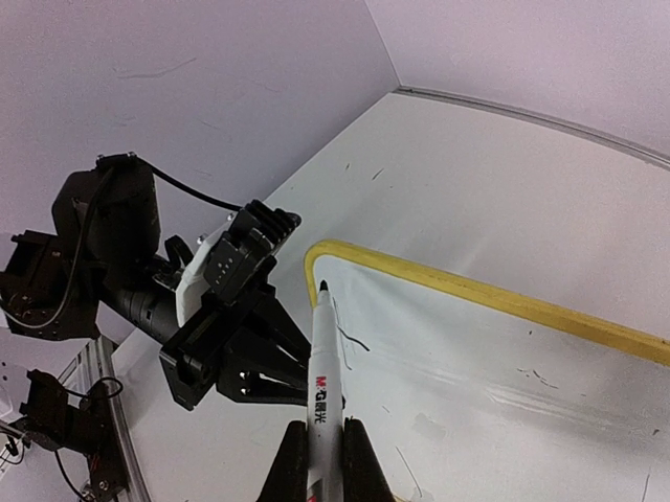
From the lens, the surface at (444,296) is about 0.12 metres away.
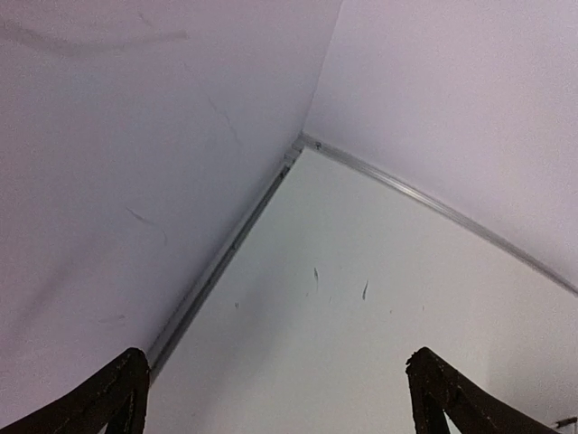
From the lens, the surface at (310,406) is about 0.26 metres away.
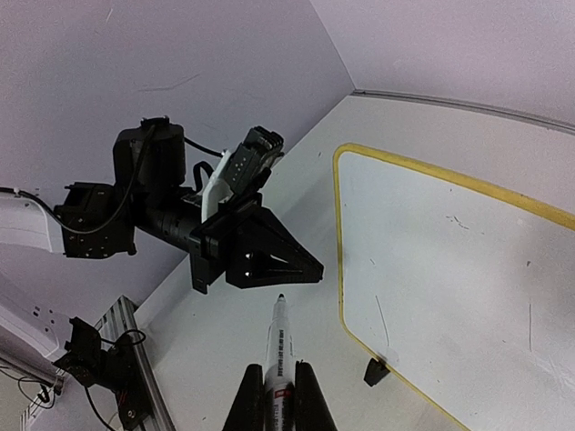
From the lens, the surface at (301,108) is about 0.69 metres away.
